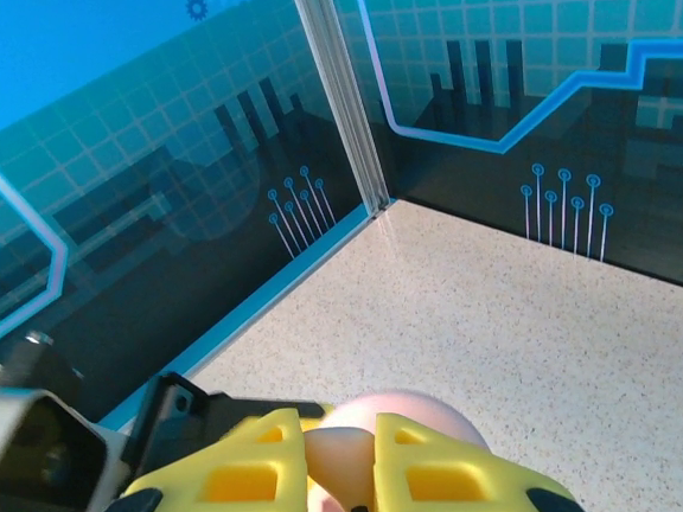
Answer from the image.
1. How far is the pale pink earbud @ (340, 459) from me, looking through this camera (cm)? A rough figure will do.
8
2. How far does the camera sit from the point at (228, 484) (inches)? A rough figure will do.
3
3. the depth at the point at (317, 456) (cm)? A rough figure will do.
8
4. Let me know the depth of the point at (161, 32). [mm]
605
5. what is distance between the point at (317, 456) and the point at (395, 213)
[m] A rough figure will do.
0.80
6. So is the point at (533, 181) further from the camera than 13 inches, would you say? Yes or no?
Yes.
